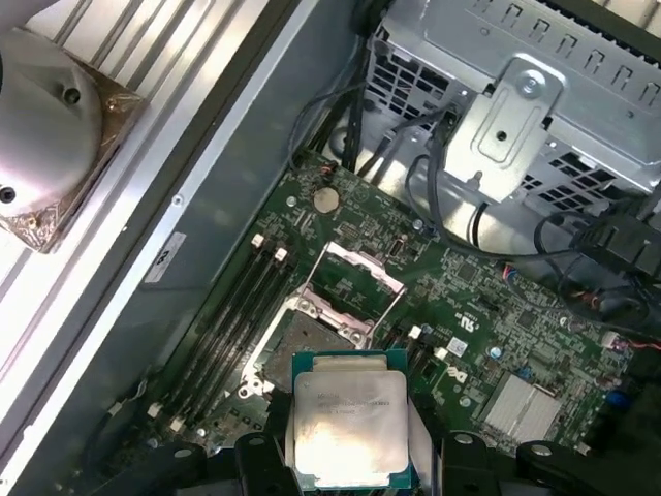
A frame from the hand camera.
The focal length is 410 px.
Operator: Between the cpu at (350, 419) and the point at (334, 117), which is at greater depth?
A: the point at (334, 117)
B: the cpu at (350, 419)
Robot: A
Operator: How far is the point at (331, 93) to the cpu at (350, 419)?
A: 233 mm
B: 143 mm
Robot: A
Operator: I'd like the distance from the camera to the point at (331, 93).
A: 526 mm
B: 302 mm
Robot: B
Operator: What depth would a depth sensor at the camera report for the point at (292, 430)?
A: 147 mm
B: 248 mm
Robot: A
